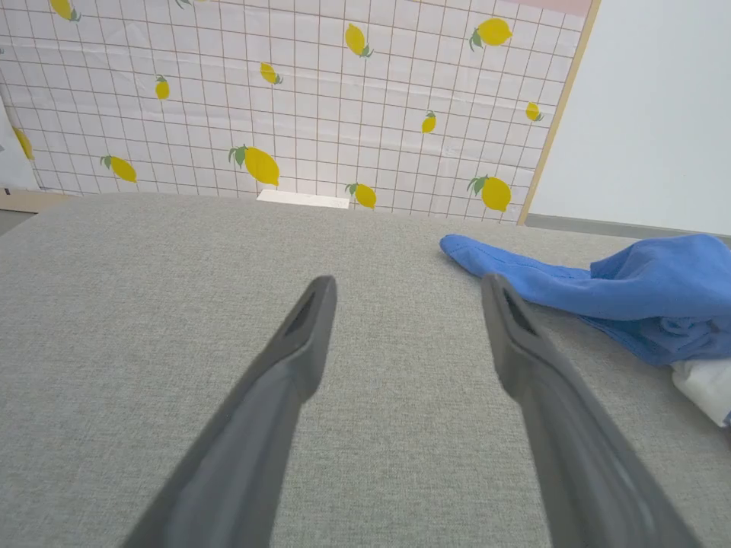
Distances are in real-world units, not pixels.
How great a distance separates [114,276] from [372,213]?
0.247 m

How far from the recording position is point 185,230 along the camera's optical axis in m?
0.354

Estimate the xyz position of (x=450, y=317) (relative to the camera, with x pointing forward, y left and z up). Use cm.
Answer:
(27.5, -6.3, -3.2)

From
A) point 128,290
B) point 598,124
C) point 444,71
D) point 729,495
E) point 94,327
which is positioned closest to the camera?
point 729,495

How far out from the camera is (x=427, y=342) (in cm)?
25.5

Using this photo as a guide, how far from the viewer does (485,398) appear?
22.1 centimetres

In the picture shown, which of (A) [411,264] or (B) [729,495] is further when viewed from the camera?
(A) [411,264]

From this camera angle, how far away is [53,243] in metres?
0.337

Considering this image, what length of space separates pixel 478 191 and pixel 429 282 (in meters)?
0.606

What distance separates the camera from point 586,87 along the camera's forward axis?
0.784 meters

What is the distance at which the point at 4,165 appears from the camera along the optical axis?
0.855 meters

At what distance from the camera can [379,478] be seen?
18.5cm

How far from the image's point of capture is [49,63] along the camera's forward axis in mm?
727

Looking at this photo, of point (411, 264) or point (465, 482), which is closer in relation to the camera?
point (465, 482)

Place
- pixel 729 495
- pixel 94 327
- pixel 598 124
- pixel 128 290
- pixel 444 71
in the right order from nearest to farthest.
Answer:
pixel 729 495
pixel 94 327
pixel 128 290
pixel 444 71
pixel 598 124

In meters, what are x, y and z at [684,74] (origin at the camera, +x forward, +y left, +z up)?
(0.758, -0.719, 0.451)

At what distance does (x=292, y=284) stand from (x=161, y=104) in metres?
0.688

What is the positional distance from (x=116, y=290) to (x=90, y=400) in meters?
0.099

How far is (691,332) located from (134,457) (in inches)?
12.52

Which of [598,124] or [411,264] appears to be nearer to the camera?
[411,264]

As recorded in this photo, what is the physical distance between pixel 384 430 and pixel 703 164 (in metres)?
1.163

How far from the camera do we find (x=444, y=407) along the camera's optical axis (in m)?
0.216

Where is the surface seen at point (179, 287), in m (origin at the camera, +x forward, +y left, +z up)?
(0.289, 0.138, -0.009)
